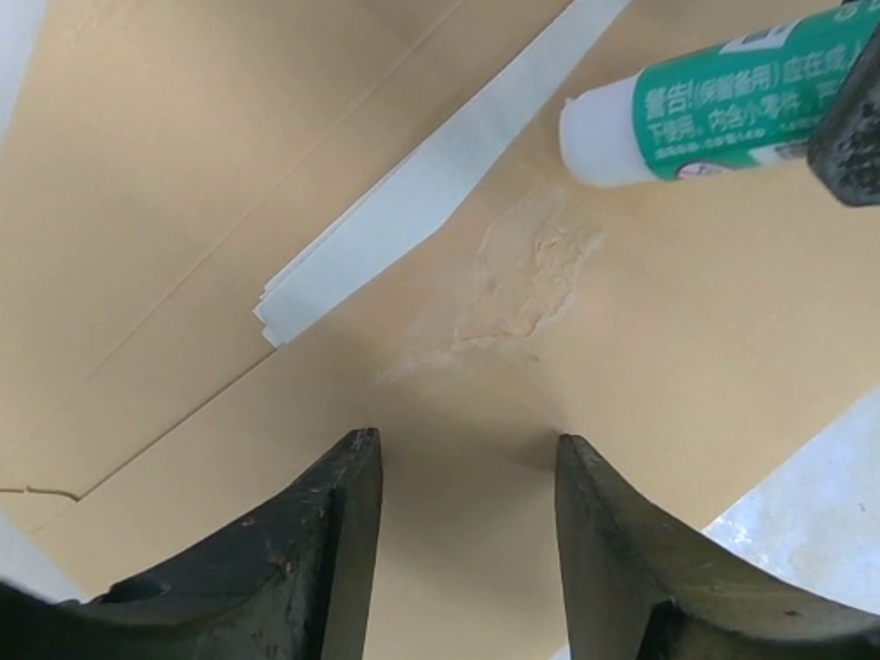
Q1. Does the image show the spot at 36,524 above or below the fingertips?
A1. below

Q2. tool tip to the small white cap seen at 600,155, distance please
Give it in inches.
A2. 2.5 inches

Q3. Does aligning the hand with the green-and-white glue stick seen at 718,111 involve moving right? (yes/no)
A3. yes

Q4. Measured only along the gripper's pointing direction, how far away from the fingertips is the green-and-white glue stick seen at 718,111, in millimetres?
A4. 16 millimetres

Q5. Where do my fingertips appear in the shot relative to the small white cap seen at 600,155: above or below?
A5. below

